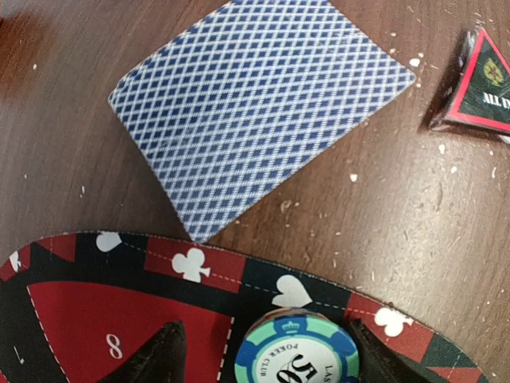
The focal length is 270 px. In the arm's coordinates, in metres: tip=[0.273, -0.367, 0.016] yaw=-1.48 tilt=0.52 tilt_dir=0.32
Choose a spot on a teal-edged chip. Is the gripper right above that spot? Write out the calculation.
Teal-edged chip: pixel (292, 349)
Spot straight below the gripper: (265, 336)
Error right in the picture ≈ 0.012 m
Error up in the picture ≈ 0.006 m, ignoring height (the point only appears below the landing spot because of the viewpoint)
Picture right, in the arm's axes = (cos(yaw), sin(yaw)) = (cos(-1.48), sin(-1.48)) = (0.091, -0.996)
Picture up, in the arm's axes = (-sin(yaw), cos(yaw)) = (0.996, 0.091)
Move = error right · picture right + error up · picture up = 0.012 · (0.091, -0.996) + 0.006 · (0.996, 0.091) = (0.007, -0.011) m
Target = tip + move = (0.273, -0.367) + (0.007, -0.011) = (0.280, -0.378) m
Distance to move = √(0.007² + (-0.011)²) = 0.013 m
Lined up (within 0.02 m)? 0.013 < 0.02, so yes
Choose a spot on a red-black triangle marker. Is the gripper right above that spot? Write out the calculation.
Red-black triangle marker: pixel (479, 103)
Spot straight below the gripper: (265, 336)
Error right in the picture ≈ 0.092 m
Error up in the picture ≈ 0.091 m
Picture right, in the arm's axes = (cos(yaw), sin(yaw)) = (cos(-1.48), sin(-1.48)) = (0.091, -0.996)
Picture up, in the arm's axes = (-sin(yaw), cos(yaw)) = (0.996, 0.091)
Move = error right · picture right + error up · picture up = 0.092 · (0.091, -0.996) + 0.091 · (0.996, 0.091) = (0.099, -0.083) m
Target = tip + move = (0.273, -0.367) + (0.099, -0.083) = (0.372, -0.450) m
Distance to move = √(0.099² + (-0.083)²) = 0.129 m
Lined up (within 0.02 m)? 0.129 ≥ 0.02, so no
